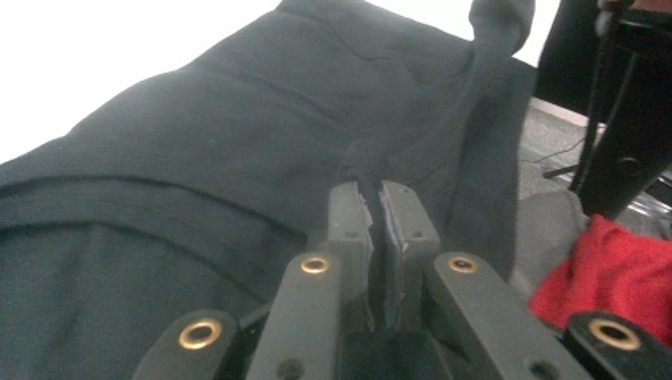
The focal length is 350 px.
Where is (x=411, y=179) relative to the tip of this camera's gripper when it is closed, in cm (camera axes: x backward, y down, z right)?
(-7.8, -1.3, 3.2)

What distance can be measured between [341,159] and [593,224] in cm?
25.0

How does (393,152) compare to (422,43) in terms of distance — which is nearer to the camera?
(393,152)

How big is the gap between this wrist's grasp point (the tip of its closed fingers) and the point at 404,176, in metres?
0.08

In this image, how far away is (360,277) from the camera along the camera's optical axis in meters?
0.08

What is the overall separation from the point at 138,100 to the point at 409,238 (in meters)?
0.19

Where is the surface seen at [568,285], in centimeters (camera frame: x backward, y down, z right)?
(-24.6, 6.9, 16.7)

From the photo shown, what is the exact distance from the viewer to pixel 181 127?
0.19m

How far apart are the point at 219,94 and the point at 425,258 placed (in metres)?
0.18

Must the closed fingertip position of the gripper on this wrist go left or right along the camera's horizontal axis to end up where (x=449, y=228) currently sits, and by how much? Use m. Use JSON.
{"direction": "right", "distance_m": 0.050}

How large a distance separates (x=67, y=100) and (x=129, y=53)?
2.26 inches

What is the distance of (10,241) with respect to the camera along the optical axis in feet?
0.45

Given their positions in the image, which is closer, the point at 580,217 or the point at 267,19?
the point at 267,19

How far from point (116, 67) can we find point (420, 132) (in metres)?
0.20

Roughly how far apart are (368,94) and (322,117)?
4.2 cm

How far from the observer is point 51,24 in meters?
0.24

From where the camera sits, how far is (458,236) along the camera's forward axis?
18.0 cm

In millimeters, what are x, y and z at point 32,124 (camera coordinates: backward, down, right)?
(-188, -36, -167)

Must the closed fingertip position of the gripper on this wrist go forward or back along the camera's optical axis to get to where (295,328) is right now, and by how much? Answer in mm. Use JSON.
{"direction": "back", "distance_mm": 59}

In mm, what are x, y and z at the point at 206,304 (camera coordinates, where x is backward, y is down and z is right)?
(-126, 42, -48)

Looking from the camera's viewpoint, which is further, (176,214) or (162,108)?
(162,108)

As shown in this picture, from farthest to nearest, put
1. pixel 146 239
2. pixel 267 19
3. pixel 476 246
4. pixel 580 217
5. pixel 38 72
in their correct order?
pixel 580 217, pixel 267 19, pixel 38 72, pixel 476 246, pixel 146 239

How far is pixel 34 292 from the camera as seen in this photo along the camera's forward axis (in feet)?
0.44

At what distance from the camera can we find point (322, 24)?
0.903 feet

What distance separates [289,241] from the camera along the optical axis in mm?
164

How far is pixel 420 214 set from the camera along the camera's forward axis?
0.09m

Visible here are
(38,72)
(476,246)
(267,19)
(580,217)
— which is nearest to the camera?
(476,246)
